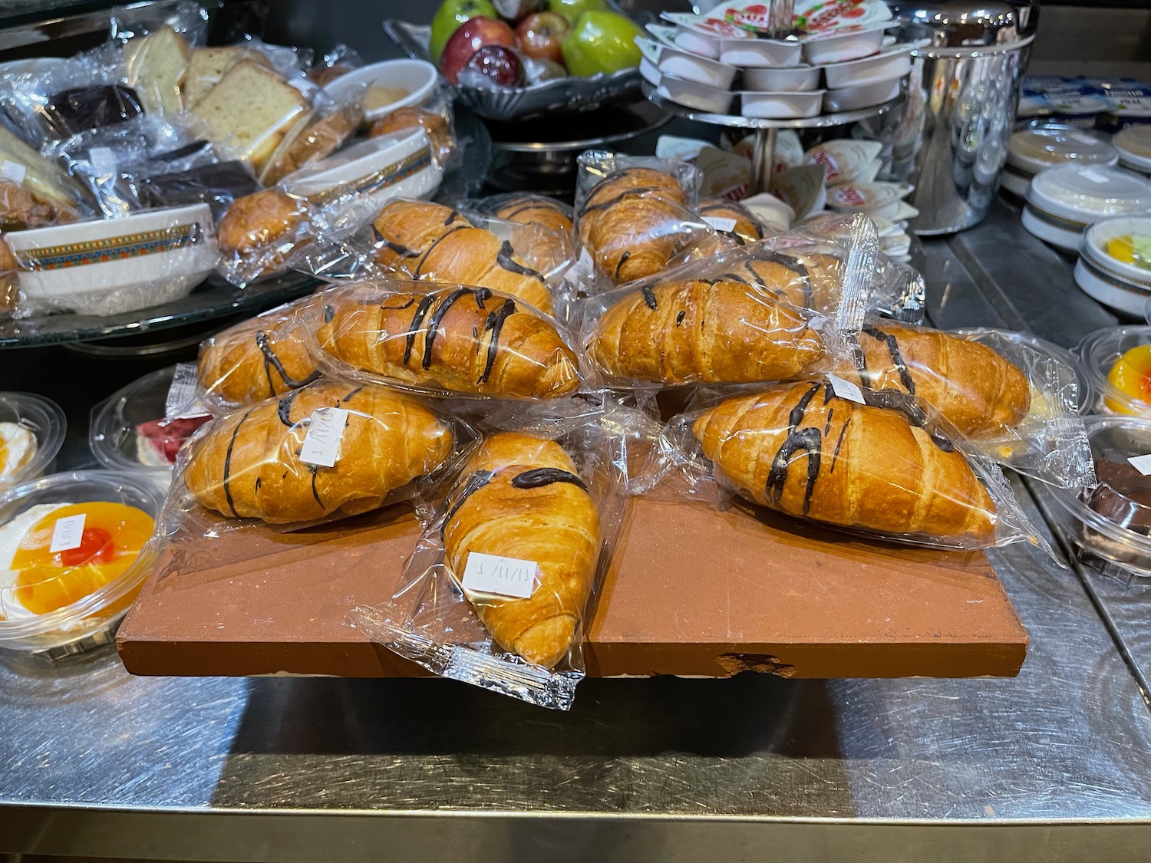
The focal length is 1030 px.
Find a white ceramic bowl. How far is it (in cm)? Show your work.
Pixel: (371, 172)
Endpoints: (285, 188), (435, 161)
Size in pixels = sqrt((435 - 285)^2 + (188 - 161)^2) = 152 px
True size ≈ 10.0 cm
Depth = focal length * true size / size in pixels = 1030 * 10.0 / 152 = 67.8 cm
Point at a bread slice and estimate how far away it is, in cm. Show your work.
Pixel: (250, 112)
Endpoints: (204, 126), (303, 94)
Size in pixels = sqrt((303 - 204)^2 + (126 - 94)^2) = 104 px
True size ≈ 7.6 cm
Depth = focal length * true size / size in pixels = 1030 * 7.6 / 104 = 75.3 cm
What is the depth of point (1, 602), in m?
0.54
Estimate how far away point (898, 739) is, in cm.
52.2
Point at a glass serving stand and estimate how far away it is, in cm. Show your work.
Pixel: (768, 126)
Endpoints: (644, 94), (899, 103)
Size in pixels = sqrt((899 - 644)^2 + (103 - 94)^2) = 255 px
True size ≈ 16.8 cm
Depth = focal length * true size / size in pixels = 1030 * 16.8 / 255 = 67.9 cm
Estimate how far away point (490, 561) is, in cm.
45.3
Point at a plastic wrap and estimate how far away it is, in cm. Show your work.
Pixel: (846, 464)
Endpoints: (670, 423), (1043, 540)
Size in pixels = sqrt((1043 - 670)^2 + (540 - 423)^2) = 391 px
True size ≈ 18.0 cm
Depth = focal length * true size / size in pixels = 1030 * 18.0 / 391 = 47.4 cm
